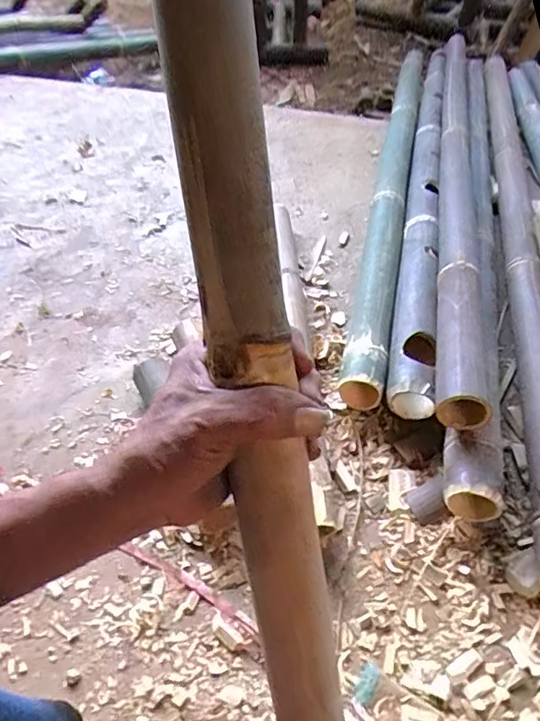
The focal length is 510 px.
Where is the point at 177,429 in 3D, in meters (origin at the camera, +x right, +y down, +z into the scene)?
(-0.049, 0.037, 0.269)

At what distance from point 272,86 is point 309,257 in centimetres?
121.6

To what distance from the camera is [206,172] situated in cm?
25.4

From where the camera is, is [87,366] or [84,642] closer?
[84,642]

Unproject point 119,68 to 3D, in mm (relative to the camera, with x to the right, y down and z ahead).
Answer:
(-546, -1057, 1837)

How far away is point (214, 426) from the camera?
0.867ft

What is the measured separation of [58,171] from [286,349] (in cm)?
103.4

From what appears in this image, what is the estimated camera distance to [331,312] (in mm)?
835

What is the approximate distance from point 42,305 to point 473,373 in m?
0.680

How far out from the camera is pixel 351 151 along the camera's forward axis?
1215mm

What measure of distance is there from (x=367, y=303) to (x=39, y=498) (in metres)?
0.567

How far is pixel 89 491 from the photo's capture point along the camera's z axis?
0.909 feet

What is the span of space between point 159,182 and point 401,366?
700mm

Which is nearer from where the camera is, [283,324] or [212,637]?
[283,324]

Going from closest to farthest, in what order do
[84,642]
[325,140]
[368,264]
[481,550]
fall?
[84,642]
[481,550]
[368,264]
[325,140]

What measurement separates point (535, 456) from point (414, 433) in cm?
14.3

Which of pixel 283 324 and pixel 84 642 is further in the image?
pixel 84 642

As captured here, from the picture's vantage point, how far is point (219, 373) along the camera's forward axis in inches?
11.21

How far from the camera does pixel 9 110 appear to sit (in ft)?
3.955

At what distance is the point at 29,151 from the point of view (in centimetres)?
111.7

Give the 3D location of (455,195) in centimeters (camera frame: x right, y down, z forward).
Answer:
(33.7, -30.0, 92.2)

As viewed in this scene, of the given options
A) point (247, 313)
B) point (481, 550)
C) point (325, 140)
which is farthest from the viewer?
point (325, 140)

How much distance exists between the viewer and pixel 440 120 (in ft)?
3.807
